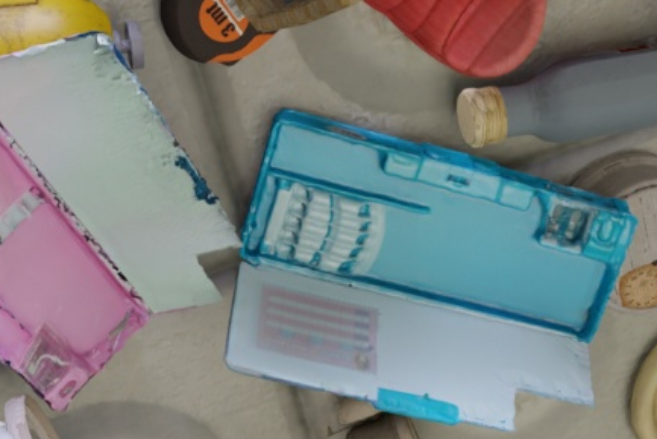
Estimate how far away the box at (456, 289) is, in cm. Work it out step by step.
Endpoints: (240, 235), (600, 326)
Real span: about 22.2 cm
Apparent span = sqrt((600 - 240)^2 + (326 - 235)^2) = 371 px
Focal length: about 1390 px
Distance = focal length * real span / apparent span = 1390 * 22.2 / 371 = 83.2 cm
